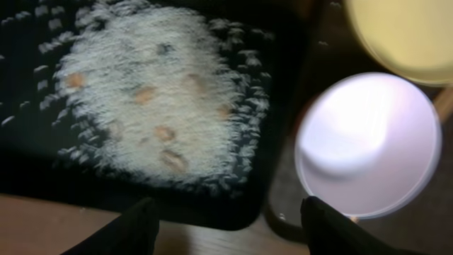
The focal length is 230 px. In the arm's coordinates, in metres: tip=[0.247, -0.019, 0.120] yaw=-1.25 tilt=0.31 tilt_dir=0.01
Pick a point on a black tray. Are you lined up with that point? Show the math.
Black tray: at (73, 185)
Where the gripper would land: (214, 142)
Offset right in the picture ≈ -0.126 m
Offset up in the picture ≈ -0.036 m
Picture right, in the arm's axes = (cos(yaw), sin(yaw)) = (cos(-1.25), sin(-1.25)) = (0.315, -0.949)
Picture up, in the arm's axes = (-sin(yaw), cos(yaw)) = (0.949, 0.315)
Move = offset right · picture right + offset up · picture up = -0.126 · (0.315, -0.949) + (-0.036) · (0.949, 0.315) = (-0.074, 0.108) m
Target = tip + move = (0.247, -0.019) + (-0.074, 0.108) = (0.173, 0.089) m
Length of the move = √((-0.074)² + 0.108²) = 0.131 m
Lined up (within 0.02 m)? 0.131 ≥ 0.02, so no
